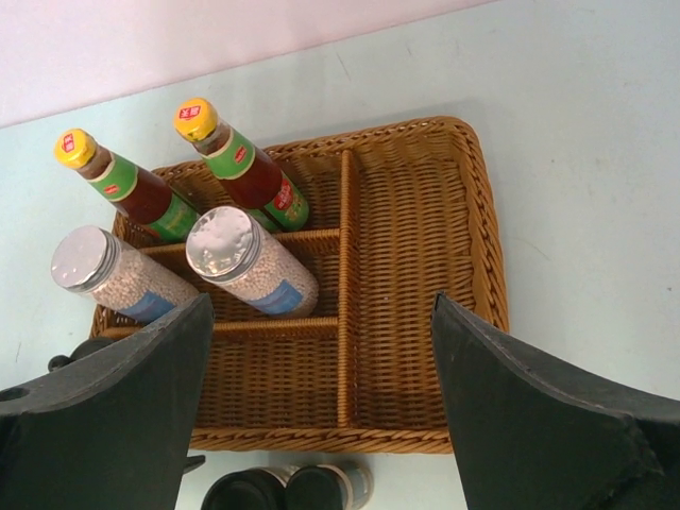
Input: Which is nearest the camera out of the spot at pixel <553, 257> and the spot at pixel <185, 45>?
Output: spot at pixel <553, 257>
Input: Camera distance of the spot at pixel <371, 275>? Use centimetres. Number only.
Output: 45.4
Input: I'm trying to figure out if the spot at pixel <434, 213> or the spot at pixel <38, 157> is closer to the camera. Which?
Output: spot at pixel <434, 213>
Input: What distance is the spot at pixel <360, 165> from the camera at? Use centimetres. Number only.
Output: 48.4
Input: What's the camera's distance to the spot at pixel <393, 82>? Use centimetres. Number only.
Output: 54.2
